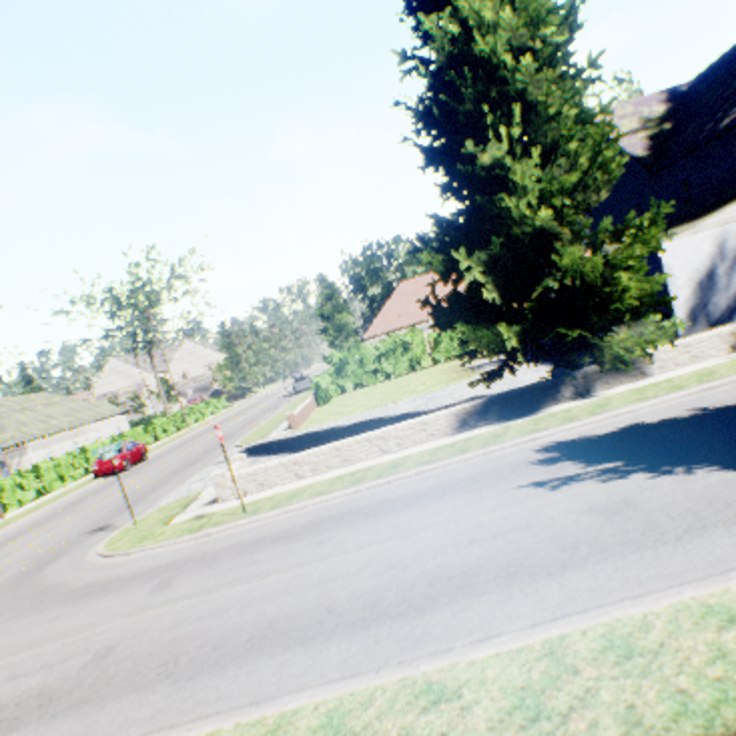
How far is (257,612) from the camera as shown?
913 cm

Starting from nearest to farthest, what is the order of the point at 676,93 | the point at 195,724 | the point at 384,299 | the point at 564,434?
the point at 195,724 < the point at 564,434 < the point at 676,93 < the point at 384,299

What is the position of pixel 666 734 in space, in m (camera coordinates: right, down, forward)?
(2.10, 2.58, 4.23)

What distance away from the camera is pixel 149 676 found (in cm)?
803

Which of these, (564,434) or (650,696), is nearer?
(650,696)

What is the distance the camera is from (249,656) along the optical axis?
25.4 feet

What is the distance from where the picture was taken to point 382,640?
7.14m

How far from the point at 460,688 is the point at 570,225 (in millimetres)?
14368

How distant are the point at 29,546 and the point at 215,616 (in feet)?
49.1

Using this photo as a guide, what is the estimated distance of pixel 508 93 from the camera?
17182mm

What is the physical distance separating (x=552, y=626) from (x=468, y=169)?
43.7ft

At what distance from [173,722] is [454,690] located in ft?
10.7

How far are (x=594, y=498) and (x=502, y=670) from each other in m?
4.72

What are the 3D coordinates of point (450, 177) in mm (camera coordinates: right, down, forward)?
(2463, -5575, 19750)

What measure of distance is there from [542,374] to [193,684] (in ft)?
67.8

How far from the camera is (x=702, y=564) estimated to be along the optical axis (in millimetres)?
6700

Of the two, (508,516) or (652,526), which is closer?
(652,526)

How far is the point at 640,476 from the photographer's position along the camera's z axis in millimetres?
10074

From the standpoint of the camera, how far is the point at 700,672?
4.78 metres

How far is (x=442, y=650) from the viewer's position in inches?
257

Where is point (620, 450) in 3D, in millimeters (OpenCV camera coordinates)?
(4739, 1581, 11852)

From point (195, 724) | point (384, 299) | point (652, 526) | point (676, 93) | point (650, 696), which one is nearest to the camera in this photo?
point (650, 696)
